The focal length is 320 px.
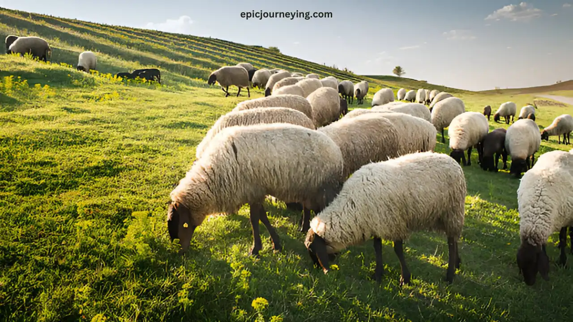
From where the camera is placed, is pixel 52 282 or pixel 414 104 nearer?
pixel 52 282

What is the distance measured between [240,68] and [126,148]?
1396cm

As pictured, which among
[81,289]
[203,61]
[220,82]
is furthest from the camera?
[203,61]

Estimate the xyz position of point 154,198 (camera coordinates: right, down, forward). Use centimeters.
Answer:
(-228, 65, 554)

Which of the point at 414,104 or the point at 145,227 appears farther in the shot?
the point at 414,104

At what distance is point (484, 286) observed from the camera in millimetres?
4320

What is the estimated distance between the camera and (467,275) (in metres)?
4.55

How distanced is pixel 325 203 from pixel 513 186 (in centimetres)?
722

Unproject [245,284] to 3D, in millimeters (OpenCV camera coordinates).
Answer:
(-430, 1281, 3336)

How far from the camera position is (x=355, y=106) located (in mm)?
24188

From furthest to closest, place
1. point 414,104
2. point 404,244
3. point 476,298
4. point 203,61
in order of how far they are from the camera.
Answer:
point 203,61 → point 414,104 → point 404,244 → point 476,298

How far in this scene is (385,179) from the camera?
4.19 m

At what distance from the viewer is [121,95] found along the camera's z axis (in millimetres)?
13391

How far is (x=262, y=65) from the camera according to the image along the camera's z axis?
41.0m

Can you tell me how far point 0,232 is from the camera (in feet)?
12.9

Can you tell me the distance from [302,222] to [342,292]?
1839 millimetres

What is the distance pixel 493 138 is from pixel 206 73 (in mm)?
22326

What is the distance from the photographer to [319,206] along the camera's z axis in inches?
183

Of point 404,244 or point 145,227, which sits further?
point 404,244

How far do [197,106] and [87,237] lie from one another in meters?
10.6

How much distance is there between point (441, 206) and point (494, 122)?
2125cm

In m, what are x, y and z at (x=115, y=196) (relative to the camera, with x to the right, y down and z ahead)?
(-2.83, 0.58, 5.32)

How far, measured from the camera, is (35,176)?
5.53 m
